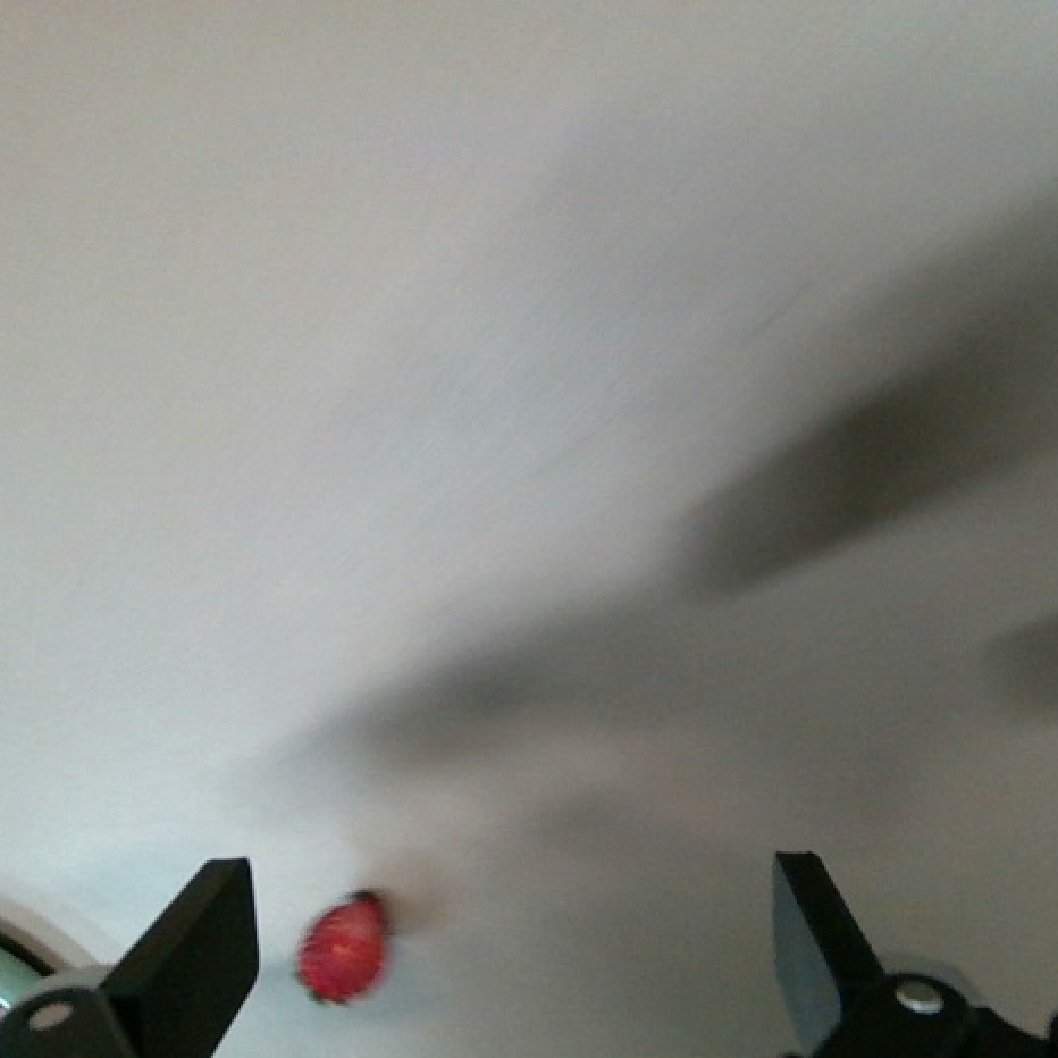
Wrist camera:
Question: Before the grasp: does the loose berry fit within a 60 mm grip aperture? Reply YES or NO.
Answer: YES

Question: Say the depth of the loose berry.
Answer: 307 mm

